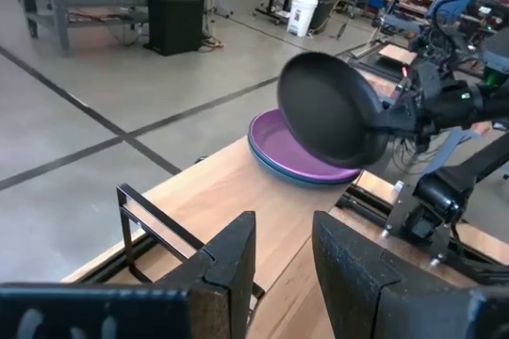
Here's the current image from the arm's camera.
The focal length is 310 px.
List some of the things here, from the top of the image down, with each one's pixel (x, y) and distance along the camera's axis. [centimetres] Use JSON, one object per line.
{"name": "gray metal workbench", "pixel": [56, 19], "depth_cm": 286.0}
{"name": "black box", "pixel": [175, 26], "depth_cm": 350.3}
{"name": "purple plate", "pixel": [270, 136], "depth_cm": 52.8}
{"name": "blue plate", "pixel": [263, 158], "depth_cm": 45.3}
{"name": "blue plate", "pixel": [300, 182], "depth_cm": 44.6}
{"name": "black metal rack", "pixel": [125, 258], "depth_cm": 45.5}

